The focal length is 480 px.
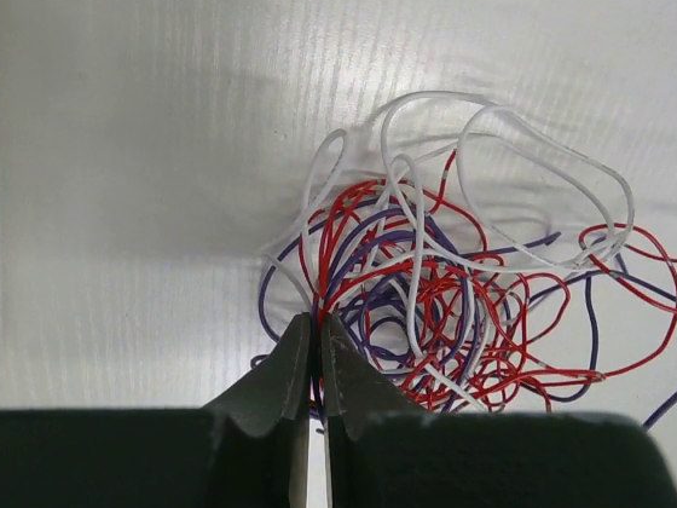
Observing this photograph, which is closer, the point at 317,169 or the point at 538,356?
the point at 317,169

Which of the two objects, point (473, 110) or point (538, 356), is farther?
point (538, 356)

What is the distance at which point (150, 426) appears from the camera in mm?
32

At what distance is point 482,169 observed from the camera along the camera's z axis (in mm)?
177

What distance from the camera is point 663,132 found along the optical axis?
188 mm

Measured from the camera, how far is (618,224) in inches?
7.95

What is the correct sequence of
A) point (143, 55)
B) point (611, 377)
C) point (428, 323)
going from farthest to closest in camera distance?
1. point (611, 377)
2. point (428, 323)
3. point (143, 55)

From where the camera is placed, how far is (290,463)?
65mm

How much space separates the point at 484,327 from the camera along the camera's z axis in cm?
18.5

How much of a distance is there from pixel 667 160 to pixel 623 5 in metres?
0.07

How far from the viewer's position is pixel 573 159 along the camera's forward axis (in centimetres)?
18.4

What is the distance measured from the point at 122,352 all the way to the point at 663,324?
25.1 cm

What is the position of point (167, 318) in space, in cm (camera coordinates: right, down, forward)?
(-6.4, 2.4, 17.4)

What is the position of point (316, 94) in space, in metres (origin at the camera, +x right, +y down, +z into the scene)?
(-0.007, -0.050, 0.152)

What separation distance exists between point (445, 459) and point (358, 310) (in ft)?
0.47

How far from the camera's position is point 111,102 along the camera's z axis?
13.9cm

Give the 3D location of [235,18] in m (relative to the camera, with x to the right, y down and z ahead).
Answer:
(-0.030, -0.068, 0.137)

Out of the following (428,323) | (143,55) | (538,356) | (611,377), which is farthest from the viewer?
(611,377)

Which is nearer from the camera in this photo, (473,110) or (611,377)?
(473,110)

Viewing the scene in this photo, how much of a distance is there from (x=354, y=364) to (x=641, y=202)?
0.540 ft

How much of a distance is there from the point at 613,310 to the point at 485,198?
0.10 m

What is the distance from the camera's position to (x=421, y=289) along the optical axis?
178 millimetres
